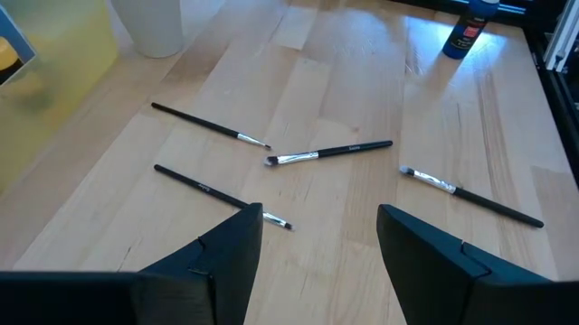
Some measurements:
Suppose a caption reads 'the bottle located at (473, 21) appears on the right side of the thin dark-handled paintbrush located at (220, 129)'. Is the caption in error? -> no
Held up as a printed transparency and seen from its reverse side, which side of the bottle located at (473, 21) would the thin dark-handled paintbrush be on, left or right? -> right
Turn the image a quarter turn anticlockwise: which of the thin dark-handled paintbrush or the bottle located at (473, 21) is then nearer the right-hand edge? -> the thin dark-handled paintbrush
